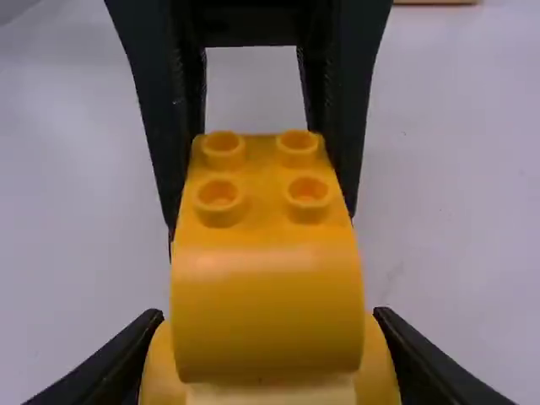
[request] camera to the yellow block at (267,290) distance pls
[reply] 2.1 in
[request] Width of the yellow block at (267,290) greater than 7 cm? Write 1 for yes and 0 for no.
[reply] 0
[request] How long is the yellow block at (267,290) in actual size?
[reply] 2.1 in
